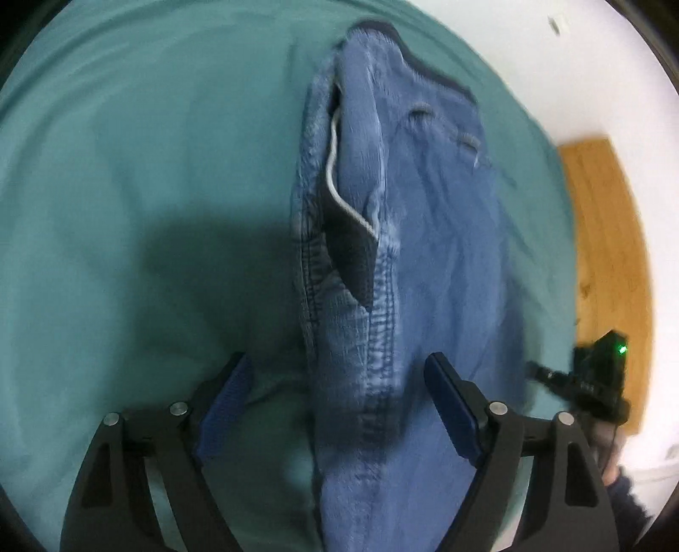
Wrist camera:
Which of these two is further from the camera: the spot at pixel x=261, y=203, the spot at pixel x=483, y=411? Use a full sentence. From the camera's viewpoint, the farther of the spot at pixel x=261, y=203 and the spot at pixel x=483, y=411 is the spot at pixel x=261, y=203.
Work out how far the spot at pixel x=175, y=127 is from the spot at pixel x=253, y=222. [inches] Use a full sentence. A string stretched from the spot at pixel x=175, y=127 to the spot at pixel x=253, y=222 would measure 2.3 inches.
Find the depth of the spot at pixel x=193, y=415. [inches] Use a full sentence. The camera sees the spot at pixel x=193, y=415 at a depth of 2.5 inches.
Depth to the spot at pixel x=216, y=405, please. [inches] Use a full sentence. Relative to the camera, the spot at pixel x=216, y=405 sits at a depth of 2.7 inches.
Find the real distance, not the image one, between the spot at pixel x=216, y=405 and the spot at pixel x=310, y=181. [inches] Use a full sentence. The distance from the spot at pixel x=216, y=405 to the spot at pixel x=310, y=181 is 3.5 inches.
Calculate the distance from the spot at pixel x=261, y=203 to the spot at pixel x=483, y=411. [inches] Use a full sentence. The straight-line distance between the spot at pixel x=261, y=203 and the spot at pixel x=483, y=411 is 4.4 inches.
